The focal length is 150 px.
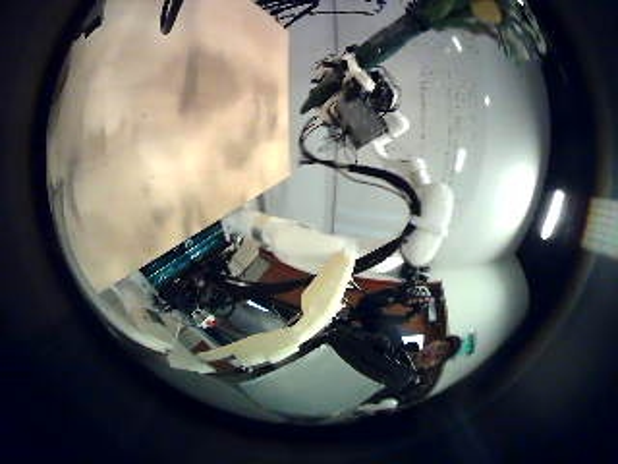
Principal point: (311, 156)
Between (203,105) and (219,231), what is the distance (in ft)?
1.345

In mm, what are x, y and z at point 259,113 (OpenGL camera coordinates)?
(-204, 172, -549)

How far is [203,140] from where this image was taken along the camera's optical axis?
13.19 inches

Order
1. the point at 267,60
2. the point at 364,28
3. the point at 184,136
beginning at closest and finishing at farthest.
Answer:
the point at 184,136, the point at 267,60, the point at 364,28

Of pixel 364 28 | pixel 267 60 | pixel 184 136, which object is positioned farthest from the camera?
pixel 364 28

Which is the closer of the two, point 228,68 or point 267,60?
point 228,68

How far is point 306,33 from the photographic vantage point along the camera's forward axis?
3.423 ft

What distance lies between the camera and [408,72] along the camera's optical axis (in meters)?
0.821

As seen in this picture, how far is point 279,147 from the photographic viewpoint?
706 mm

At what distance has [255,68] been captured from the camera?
49.2 centimetres

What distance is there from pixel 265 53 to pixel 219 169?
0.506 metres

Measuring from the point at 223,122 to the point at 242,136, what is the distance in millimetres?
92

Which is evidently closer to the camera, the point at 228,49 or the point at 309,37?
the point at 228,49

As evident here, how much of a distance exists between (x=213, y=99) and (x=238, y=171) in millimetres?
243

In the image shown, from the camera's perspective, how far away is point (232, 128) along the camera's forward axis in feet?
1.408

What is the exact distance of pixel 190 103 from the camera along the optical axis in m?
0.283

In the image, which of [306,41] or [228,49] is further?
[306,41]

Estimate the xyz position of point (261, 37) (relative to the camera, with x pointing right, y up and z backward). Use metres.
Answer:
(-0.209, 0.501, -0.487)

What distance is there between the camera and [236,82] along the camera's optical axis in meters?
0.418

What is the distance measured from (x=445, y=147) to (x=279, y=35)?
1.255m

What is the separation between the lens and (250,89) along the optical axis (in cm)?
48.3

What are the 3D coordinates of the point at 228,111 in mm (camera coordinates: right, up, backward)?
(-257, 142, -407)

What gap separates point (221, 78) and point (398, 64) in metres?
1.099
